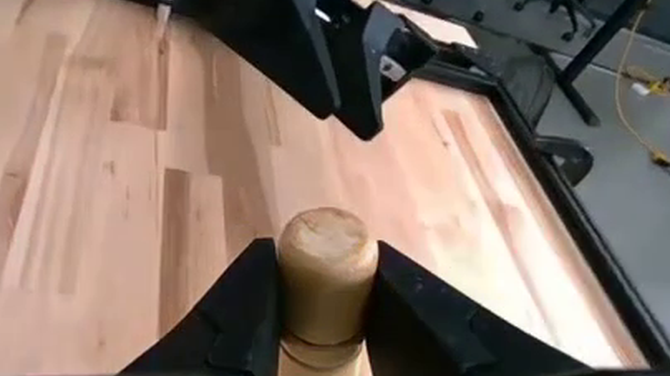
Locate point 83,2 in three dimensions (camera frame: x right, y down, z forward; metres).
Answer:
(-0.238, -0.176, 0.480)

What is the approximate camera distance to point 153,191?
370mm

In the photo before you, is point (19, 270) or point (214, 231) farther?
point (214, 231)

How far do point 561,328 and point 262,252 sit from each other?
430 mm

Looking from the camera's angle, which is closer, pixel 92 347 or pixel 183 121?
pixel 92 347

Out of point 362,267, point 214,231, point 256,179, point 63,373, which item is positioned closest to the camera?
point 362,267

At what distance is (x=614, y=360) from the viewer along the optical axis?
0.466m

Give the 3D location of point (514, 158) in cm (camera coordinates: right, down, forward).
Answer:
(20.0, -3.4, 63.0)

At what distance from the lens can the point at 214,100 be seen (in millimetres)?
467

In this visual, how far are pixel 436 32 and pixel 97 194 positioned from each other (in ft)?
1.841

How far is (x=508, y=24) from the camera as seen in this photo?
3759 millimetres

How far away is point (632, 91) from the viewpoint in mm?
3798

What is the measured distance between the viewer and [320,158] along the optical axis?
478mm

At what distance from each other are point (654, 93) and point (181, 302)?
14.308 ft

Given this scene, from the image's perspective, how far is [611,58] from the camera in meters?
4.117

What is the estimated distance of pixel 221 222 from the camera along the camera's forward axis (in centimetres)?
37.8

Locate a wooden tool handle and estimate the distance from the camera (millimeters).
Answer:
(327, 254), 86 millimeters

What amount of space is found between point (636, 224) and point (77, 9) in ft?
8.790
